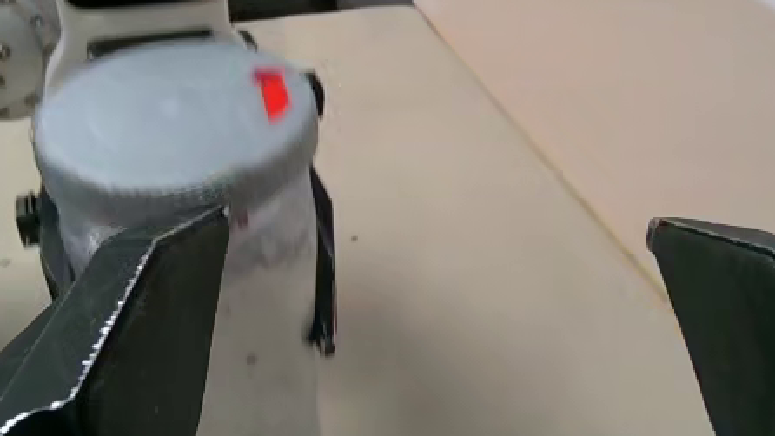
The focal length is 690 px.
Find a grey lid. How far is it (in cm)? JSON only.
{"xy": [158, 127], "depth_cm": 12.6}
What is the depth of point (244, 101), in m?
0.136
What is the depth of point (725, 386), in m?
0.084
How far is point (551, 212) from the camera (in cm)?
45.3
